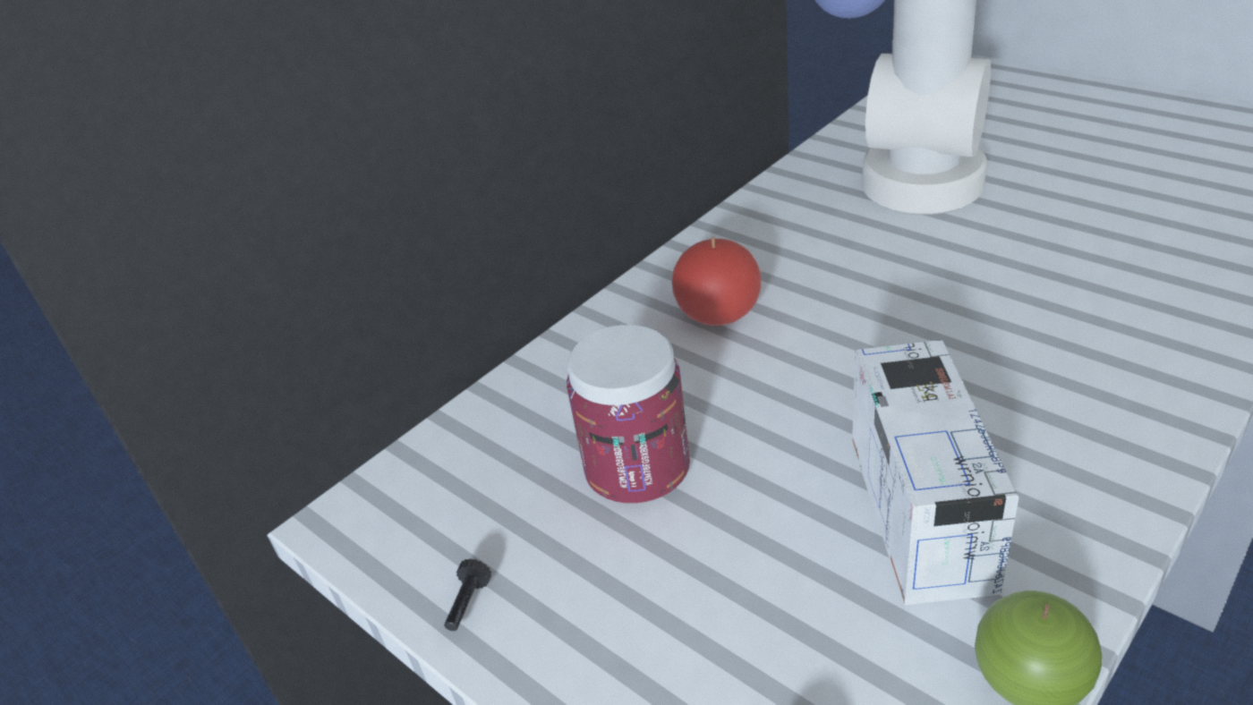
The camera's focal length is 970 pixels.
[request] Is distance camera to the jar located at <628, 413> smaller than 39 in?
(a) No
(b) Yes
[reply] (b) Yes
[request] Let me know whether the box located at <931, 474> is farther from the camera than 11 in.
(a) Yes
(b) No
[reply] (a) Yes
[request] Straight-line distance, the box located at <931, 474> to the bolt located at <470, 581>?
(a) 18.9 in
(b) 12.5 in
[reply] (b) 12.5 in
[request] Depth reading at the bolt located at <470, 581>?
(a) 26.6 in
(b) 56.7 in
[reply] (a) 26.6 in
[request] Which object lies further away from the lens, pixel <1060, 683> or pixel <740, 307>?
(a) pixel <740, 307>
(b) pixel <1060, 683>
[reply] (a) pixel <740, 307>
[request] Pixel <883, 398> vs pixel <288, 107>, which is nearer the lens?
(a) pixel <883, 398>
(b) pixel <288, 107>
[reply] (a) pixel <883, 398>
